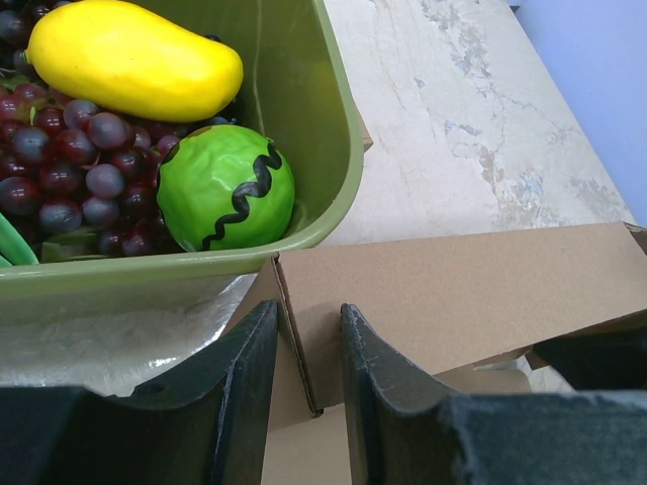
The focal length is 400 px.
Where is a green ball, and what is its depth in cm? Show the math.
Pixel: (225, 194)
Endpoints: (158, 191), (293, 182)
Size in pixels = √((293 − 158)² + (191 − 182)²) = 135 px
True size ≈ 7.5 cm
Distance = focal length × true size ÷ size in pixels = 400 × 7.5 ÷ 135 = 22.2 cm
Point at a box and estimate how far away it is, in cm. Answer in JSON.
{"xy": [463, 303], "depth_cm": 17.3}
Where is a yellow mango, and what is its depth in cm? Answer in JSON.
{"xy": [108, 53], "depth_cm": 22.0}
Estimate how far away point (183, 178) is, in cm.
20.6
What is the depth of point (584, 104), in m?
0.709
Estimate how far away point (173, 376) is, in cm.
8.0
